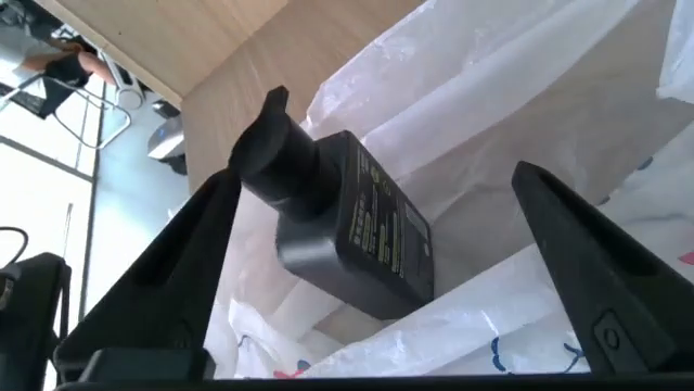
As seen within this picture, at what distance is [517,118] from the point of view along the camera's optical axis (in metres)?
0.203

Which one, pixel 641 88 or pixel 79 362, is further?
pixel 641 88

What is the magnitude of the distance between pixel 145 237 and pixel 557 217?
82.77 inches

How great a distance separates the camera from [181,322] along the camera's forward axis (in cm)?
7.9

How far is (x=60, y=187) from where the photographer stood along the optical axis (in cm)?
229.4

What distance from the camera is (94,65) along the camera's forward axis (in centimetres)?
219.6

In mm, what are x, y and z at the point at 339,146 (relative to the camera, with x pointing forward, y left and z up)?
(144, 2, 20)

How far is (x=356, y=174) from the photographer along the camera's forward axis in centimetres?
14.2

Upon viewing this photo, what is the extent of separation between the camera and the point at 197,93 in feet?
1.671

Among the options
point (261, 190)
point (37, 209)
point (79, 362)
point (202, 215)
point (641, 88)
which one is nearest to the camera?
point (79, 362)

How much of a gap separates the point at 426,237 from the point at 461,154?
0.190ft

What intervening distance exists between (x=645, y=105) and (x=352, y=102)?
16.2 cm

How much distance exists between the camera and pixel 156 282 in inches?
3.01

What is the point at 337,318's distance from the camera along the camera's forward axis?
0.221 m

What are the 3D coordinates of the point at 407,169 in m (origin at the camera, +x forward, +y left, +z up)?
(0.227, -0.039, 0.016)

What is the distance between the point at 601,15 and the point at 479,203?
0.112 m

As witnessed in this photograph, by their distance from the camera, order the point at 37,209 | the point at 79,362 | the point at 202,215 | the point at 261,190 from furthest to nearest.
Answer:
the point at 37,209
the point at 261,190
the point at 202,215
the point at 79,362

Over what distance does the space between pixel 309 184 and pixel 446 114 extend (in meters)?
0.114

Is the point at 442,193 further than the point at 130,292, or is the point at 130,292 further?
the point at 442,193

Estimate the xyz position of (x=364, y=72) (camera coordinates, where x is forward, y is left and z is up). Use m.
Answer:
(0.245, -0.013, 0.086)

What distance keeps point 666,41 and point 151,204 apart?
7.291ft

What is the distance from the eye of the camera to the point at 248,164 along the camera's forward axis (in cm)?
11.6

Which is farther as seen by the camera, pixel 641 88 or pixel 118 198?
pixel 118 198
